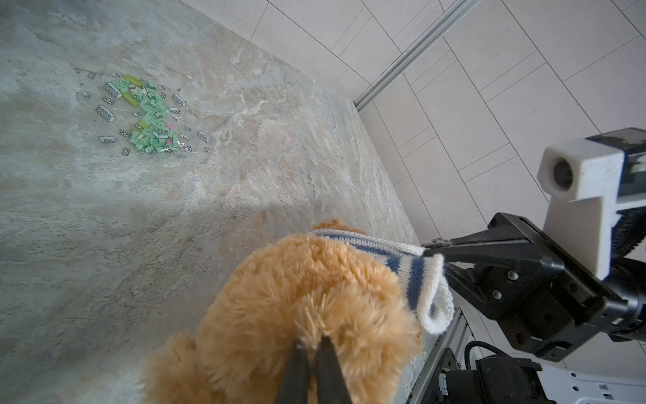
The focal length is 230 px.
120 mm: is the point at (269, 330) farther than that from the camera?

No.

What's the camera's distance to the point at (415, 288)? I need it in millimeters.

In this image, the depth of the point at (415, 288) is roughly 153 mm.

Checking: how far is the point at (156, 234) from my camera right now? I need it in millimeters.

Relative to the camera, the point at (156, 234) sits at a depth of 217 mm.

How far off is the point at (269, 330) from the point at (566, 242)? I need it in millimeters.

Measured point to point, the point at (566, 242) and the point at (269, 330) are 229 mm apart.

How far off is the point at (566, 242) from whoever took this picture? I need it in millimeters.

The range from the camera to the point at (566, 242) is 173 mm.

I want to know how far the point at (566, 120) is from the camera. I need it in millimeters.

Judging by eye, the point at (566, 120) is 534 mm from the camera.

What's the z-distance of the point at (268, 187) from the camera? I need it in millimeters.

The scene depth at the point at (268, 187) is 346 mm.

